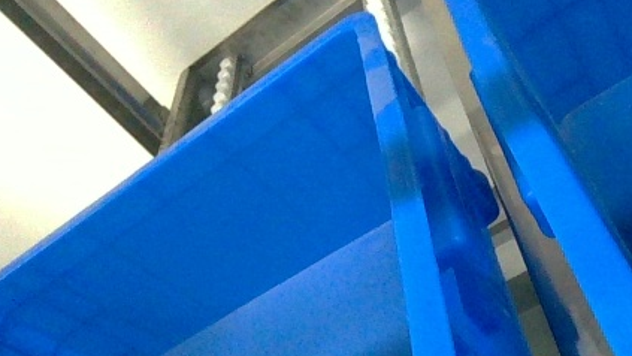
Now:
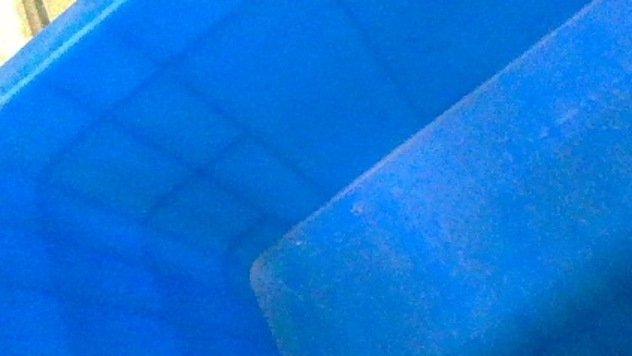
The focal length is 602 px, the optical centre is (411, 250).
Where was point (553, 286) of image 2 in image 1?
out of view
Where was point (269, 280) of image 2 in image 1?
[576, 126]
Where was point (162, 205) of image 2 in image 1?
[533, 30]
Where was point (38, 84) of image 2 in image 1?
out of view
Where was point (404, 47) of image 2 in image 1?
out of view
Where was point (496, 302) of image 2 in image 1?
out of view
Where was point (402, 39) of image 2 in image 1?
out of view
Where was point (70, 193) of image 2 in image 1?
out of view
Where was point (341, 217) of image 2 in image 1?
out of view
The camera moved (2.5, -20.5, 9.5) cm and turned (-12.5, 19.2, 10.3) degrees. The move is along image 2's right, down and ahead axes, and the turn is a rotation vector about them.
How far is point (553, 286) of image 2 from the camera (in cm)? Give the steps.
Match in image 1: out of view, so can't triangulate
Depth ~ 27.2 cm
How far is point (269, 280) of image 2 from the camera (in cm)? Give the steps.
Match in image 1: (576, 126)
Lens distortion: small
Without the rotation = (576, 126) rotated by (12.5, -19.2, -10.3) degrees = (337, -25)
Disparity in y = -25 - 280 = -305 px
Pixels from centre = -25 - 250 = -275 px
Depth = (focal length * move down - pixels from centre * move ahead) / disparity = (602 * (-20.5) - (-275) * 9.5) / (-305) = (-12341 - (-2612.5)) / (-305) = -9728.5 / (-305) = 31.9 cm
